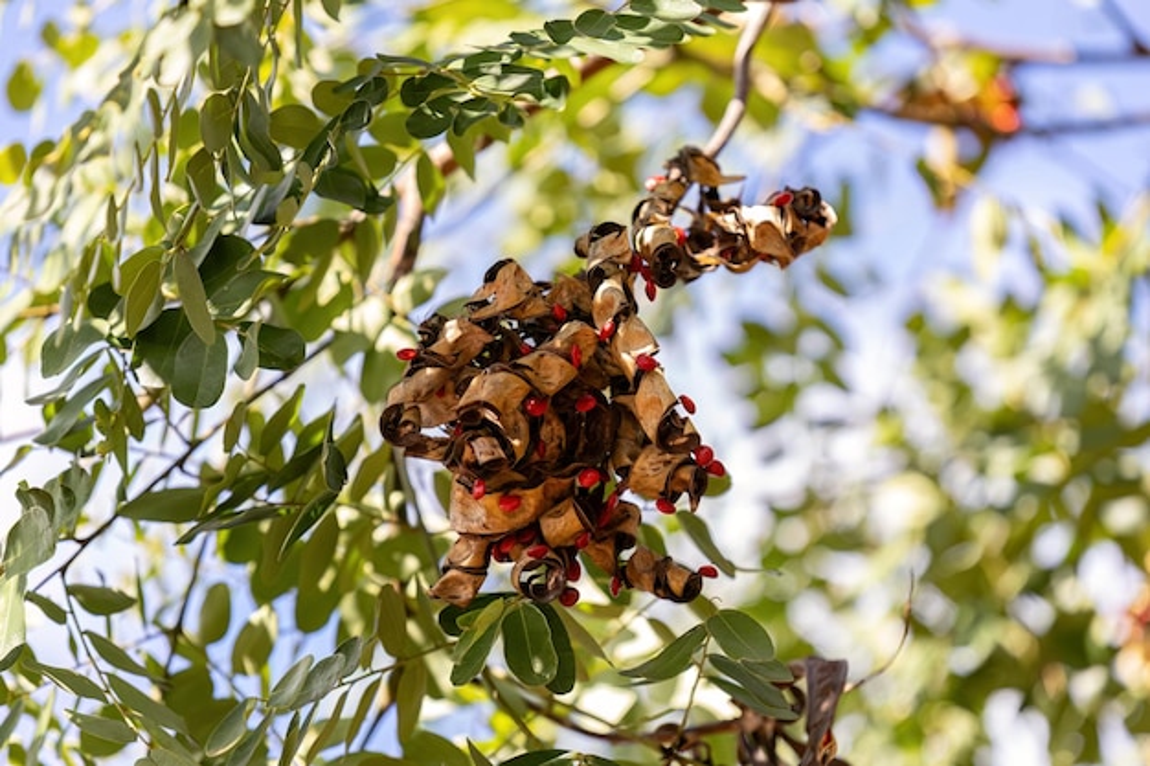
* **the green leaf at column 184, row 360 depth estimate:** 88 cm
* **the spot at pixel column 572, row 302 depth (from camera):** 85 cm
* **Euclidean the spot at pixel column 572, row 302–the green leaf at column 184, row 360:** 15 cm
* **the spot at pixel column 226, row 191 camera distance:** 93 cm
